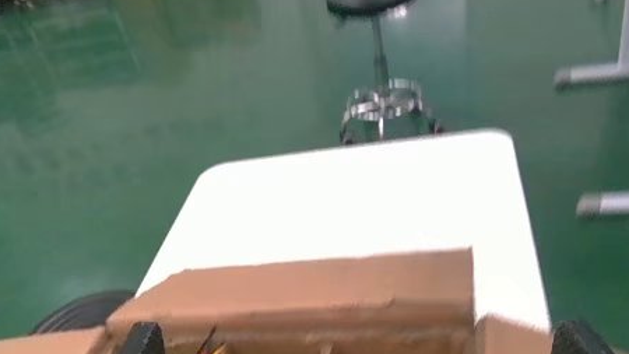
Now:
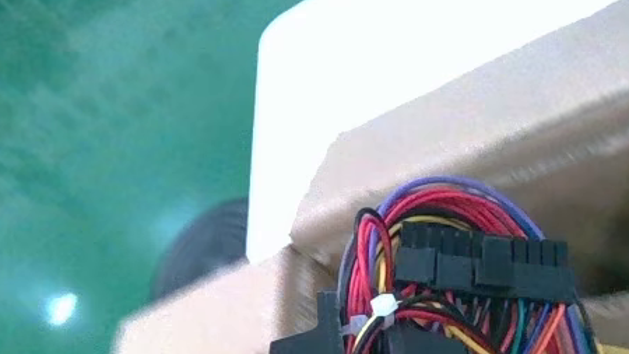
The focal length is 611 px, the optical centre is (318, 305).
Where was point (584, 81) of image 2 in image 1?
[309, 296]
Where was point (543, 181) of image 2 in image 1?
[267, 344]
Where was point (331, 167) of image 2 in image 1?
[157, 290]
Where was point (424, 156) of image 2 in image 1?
[207, 304]
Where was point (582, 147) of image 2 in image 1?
[292, 332]
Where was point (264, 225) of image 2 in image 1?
hidden
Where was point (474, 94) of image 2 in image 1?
[260, 279]
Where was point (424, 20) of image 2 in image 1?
[318, 212]
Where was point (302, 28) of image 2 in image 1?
[232, 181]
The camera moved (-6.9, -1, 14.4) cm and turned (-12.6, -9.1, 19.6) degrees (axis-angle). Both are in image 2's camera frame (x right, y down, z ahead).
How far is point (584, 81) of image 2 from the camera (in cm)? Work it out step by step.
Match in image 1: (309, 296)
Lens distortion: small
Corrected for the turn = (309, 296) rotated by (12.6, 9.1, -19.6) degrees = (380, 147)
Disparity in x = 380 − 584 = -204 px
Pixels from centre = 380 − 318 = 62 px
Depth = (focal length × move right − pixels from centre × move ahead) ÷ disparity = (611 × (-6.9) − 62 × 14.4) ÷ (-204) = (-4215.9 − 892.8) ÷ (-204) = -5108.7 ÷ (-204) = 25.0 cm
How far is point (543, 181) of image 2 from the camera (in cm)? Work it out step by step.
Match in image 1: (267, 344)
Lens distortion: small
Corrected for the turn = (267, 344) rotated by (12.6, 9.1, -19.6) degrees = (356, 210)
Disparity in x = 356 − 543 = -187 px
Pixels from centre = 356 − 318 = 38 px
Depth = (focal length × move right − pixels from centre × move ahead) ÷ disparity = (611 × (-6.9) − 38 × 14.4) ÷ (-187) = (-4215.9 − 547.2) ÷ (-187) = -4763.1 ÷ (-187) = 25.5 cm
